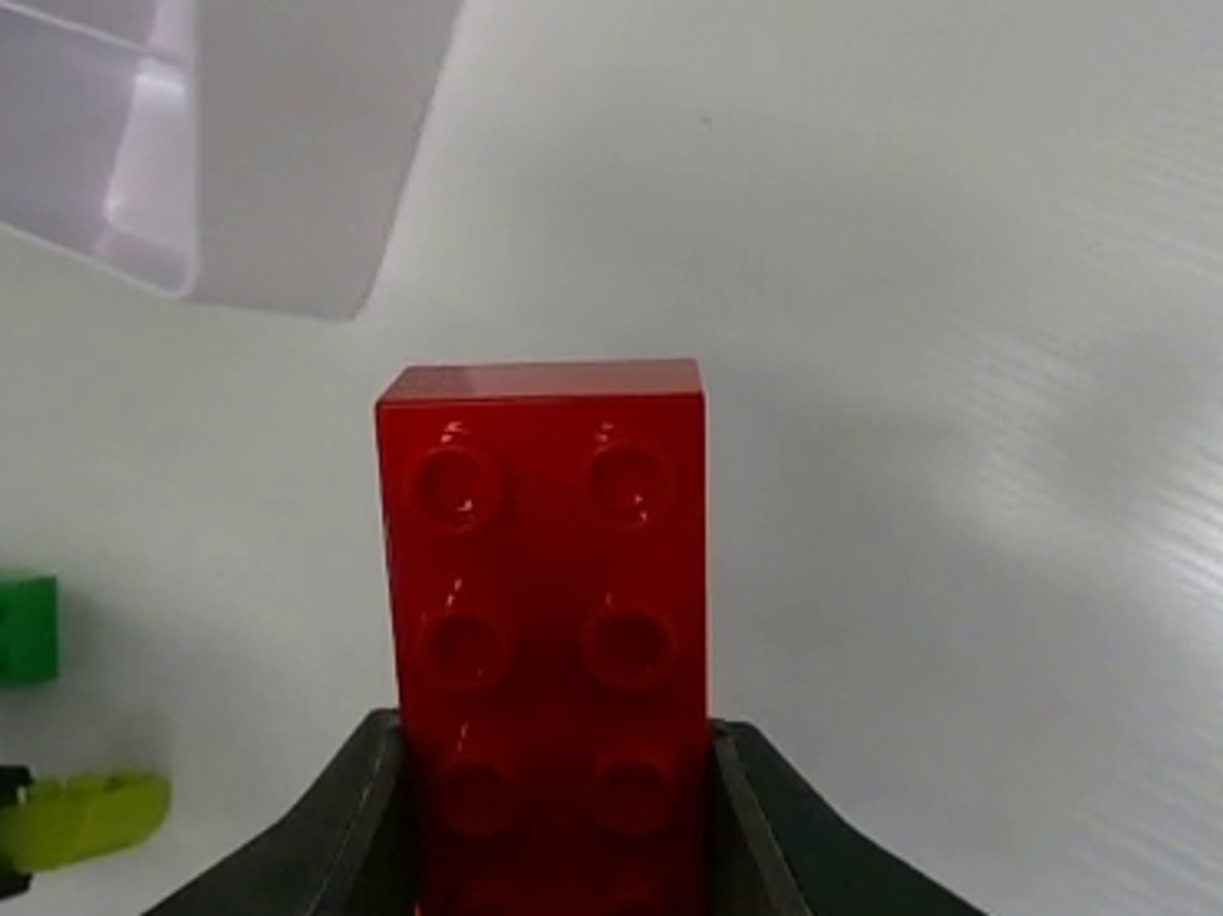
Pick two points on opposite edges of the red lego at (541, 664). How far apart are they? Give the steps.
Real size ≈ 3.1 cm
Endpoints: (396, 666), (703, 662)
Apparent size = √((703 − 396)² + (666 − 662)²) = 307 px
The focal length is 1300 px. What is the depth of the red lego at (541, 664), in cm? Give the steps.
Distance from the camera = focal length × real size ÷ apparent size = 1300 × 3.1 ÷ 307 = 13.1 cm
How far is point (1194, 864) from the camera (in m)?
0.279
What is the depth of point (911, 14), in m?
0.287
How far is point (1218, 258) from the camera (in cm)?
26.9
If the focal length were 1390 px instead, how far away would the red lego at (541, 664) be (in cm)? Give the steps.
Distance from the camera = focal length × real size ÷ apparent size = 1390 × 3.1 ÷ 307 = 14.0 cm
